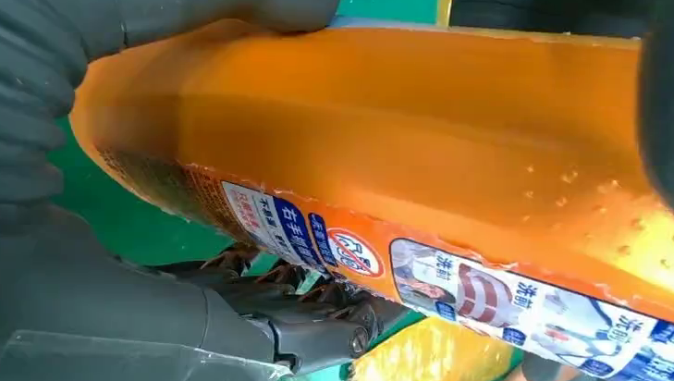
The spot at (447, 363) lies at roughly 18.6 inches from the camera.
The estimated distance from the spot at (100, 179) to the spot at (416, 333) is 13.0 inches.
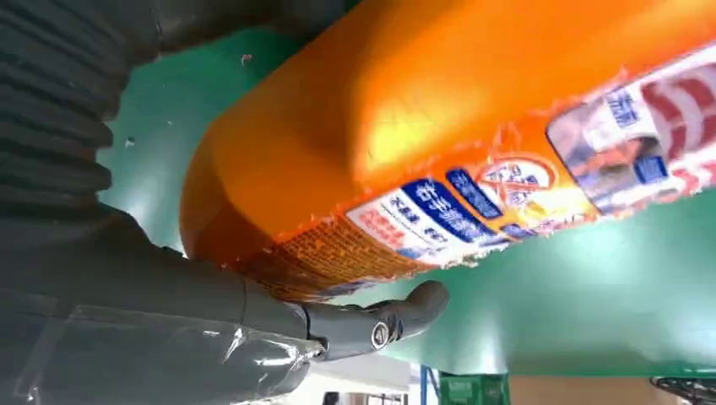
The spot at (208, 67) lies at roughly 5.6 inches from the camera.
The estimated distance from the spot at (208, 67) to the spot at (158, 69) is 0.8 inches.
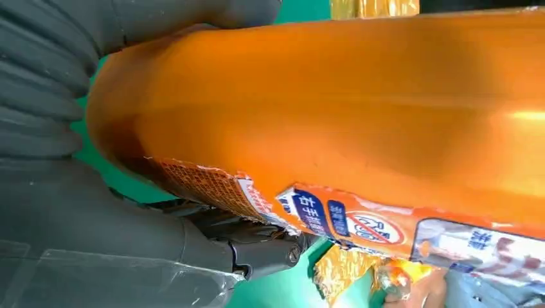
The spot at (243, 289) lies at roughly 12.9 inches from the camera.
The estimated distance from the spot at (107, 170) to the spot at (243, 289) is 8.4 inches.
